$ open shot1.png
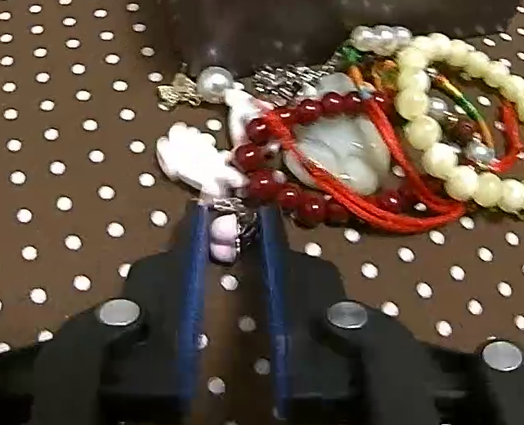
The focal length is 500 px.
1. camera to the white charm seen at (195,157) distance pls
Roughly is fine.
approximately 5 inches
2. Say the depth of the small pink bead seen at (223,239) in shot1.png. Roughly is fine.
approximately 5 inches
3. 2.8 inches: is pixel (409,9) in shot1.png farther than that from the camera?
yes
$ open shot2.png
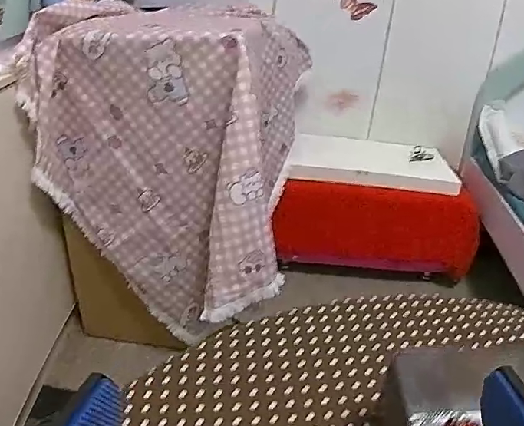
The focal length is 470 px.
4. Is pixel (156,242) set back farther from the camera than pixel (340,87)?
no
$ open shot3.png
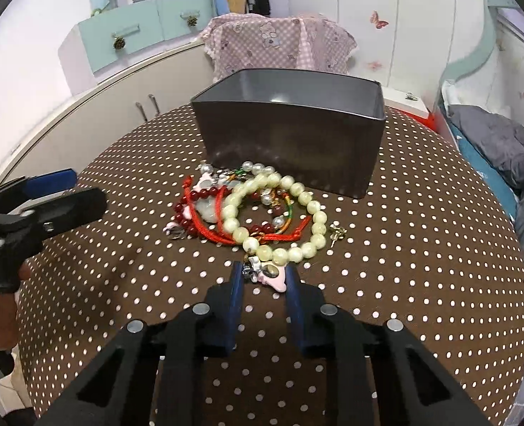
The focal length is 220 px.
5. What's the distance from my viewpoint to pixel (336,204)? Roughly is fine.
approximately 6 inches
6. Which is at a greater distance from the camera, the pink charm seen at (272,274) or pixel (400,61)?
pixel (400,61)
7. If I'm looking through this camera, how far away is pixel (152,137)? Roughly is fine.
approximately 10 inches
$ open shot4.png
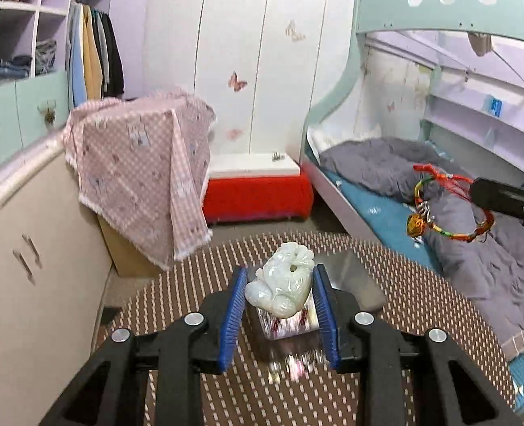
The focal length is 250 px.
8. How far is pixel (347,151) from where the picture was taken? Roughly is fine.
approximately 56 inches
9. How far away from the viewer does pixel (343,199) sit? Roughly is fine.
approximately 47 inches
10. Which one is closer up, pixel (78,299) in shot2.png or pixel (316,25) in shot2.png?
pixel (78,299) in shot2.png
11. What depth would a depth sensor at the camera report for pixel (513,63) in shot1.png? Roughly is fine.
approximately 7 inches
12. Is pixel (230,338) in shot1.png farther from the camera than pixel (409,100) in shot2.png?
no
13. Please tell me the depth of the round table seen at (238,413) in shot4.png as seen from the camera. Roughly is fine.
approximately 7 inches
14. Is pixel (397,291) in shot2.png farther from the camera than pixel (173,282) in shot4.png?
yes
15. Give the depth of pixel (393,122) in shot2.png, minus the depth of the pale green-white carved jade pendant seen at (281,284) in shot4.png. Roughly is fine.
60 inches
